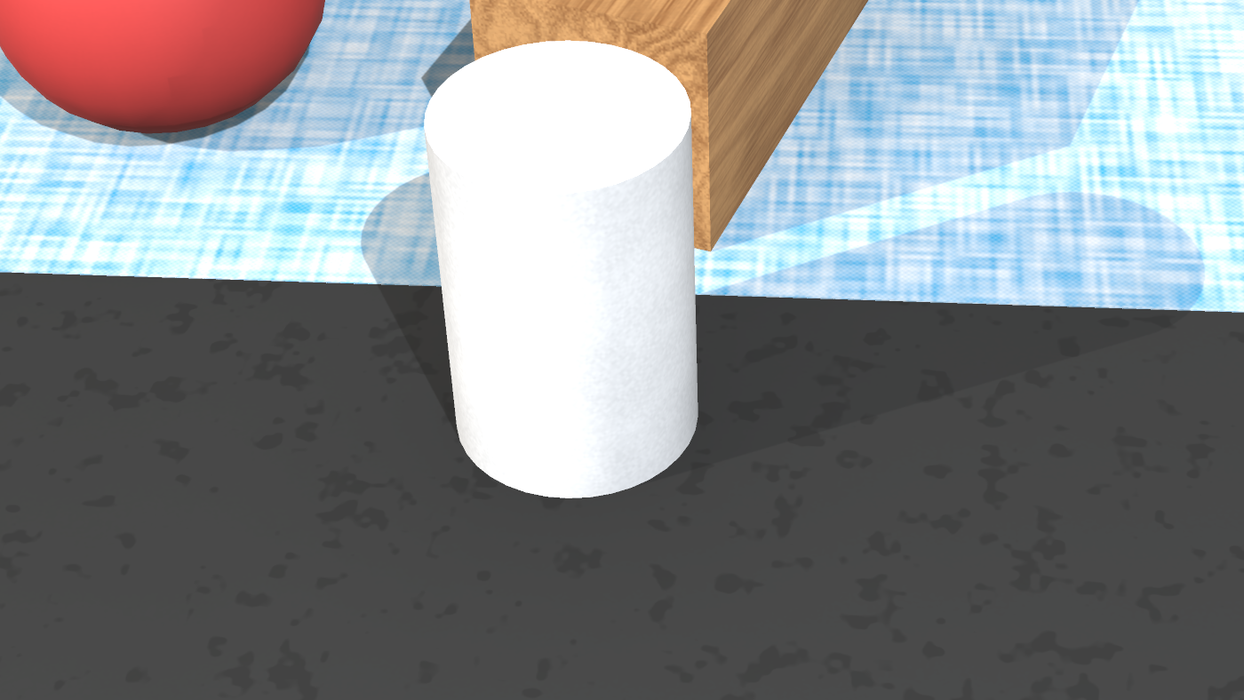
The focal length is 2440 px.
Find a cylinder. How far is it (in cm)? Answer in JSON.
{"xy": [567, 264], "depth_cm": 34.4}
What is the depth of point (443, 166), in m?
0.343
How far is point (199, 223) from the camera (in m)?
0.430
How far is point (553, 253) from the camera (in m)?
0.343
